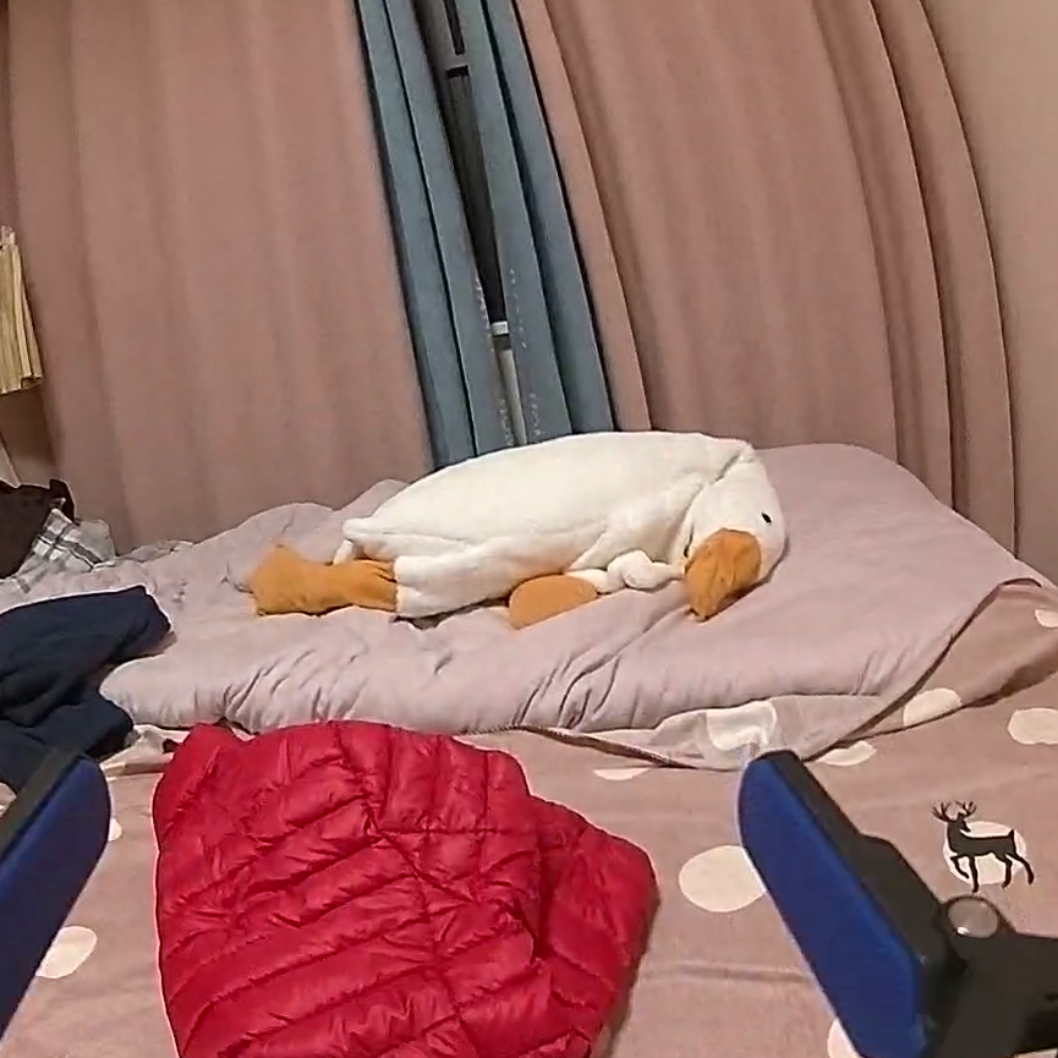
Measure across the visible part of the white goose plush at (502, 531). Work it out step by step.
Real size ≈ 56.6 cm
Edges: (345, 538), (783, 520)
Apparent size = sqrt((783 - 345)^2 + (538 - 520)^2) = 438 px
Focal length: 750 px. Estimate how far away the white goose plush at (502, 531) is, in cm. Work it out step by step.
Distance = focal length * real size / apparent size = 750 * 56.6 / 438 = 96.9 cm
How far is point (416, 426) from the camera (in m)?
1.576
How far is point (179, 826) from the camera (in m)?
0.493
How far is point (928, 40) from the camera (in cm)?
104.1
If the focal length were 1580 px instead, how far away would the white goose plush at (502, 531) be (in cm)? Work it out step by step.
Distance = focal length * real size / apparent size = 1580 * 56.6 / 438 = 204.2 cm
